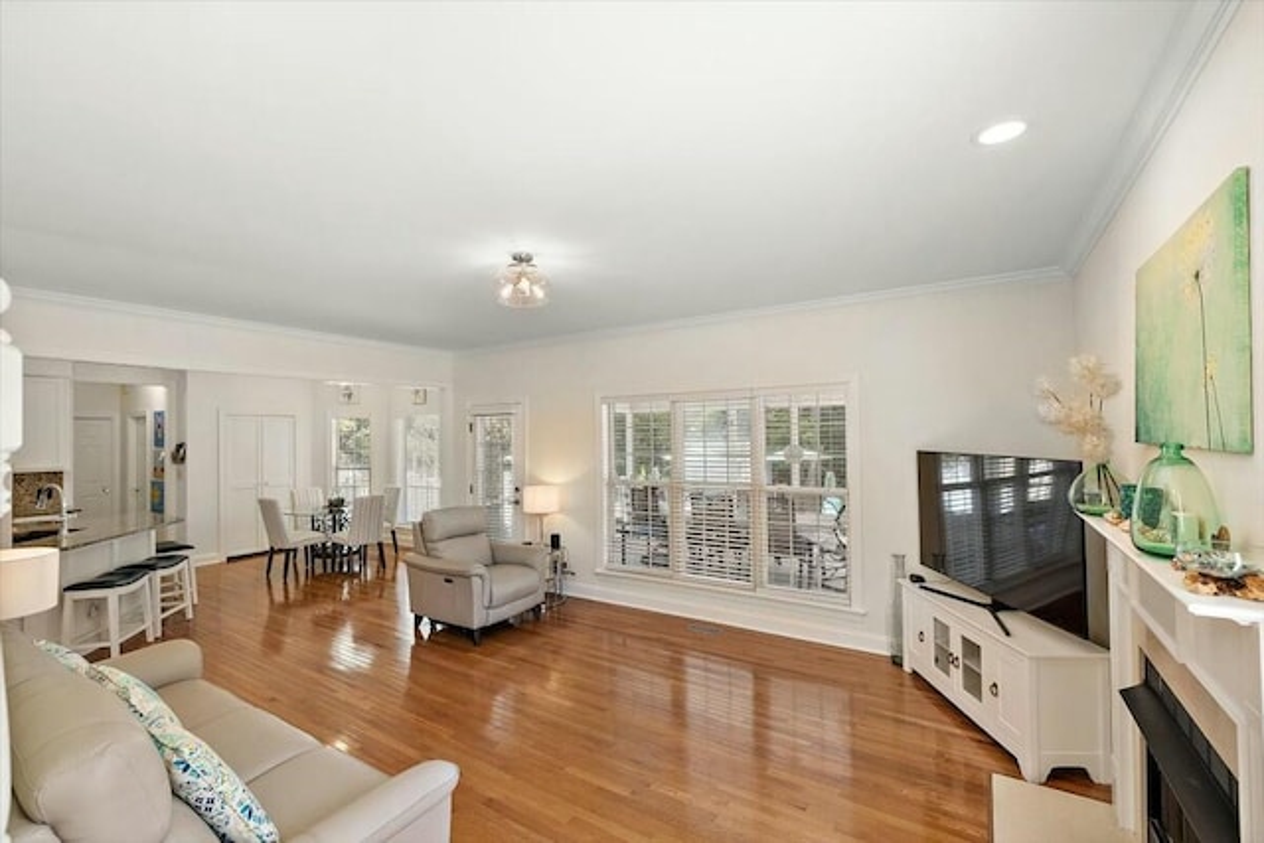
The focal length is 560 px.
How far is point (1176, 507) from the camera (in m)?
1.336
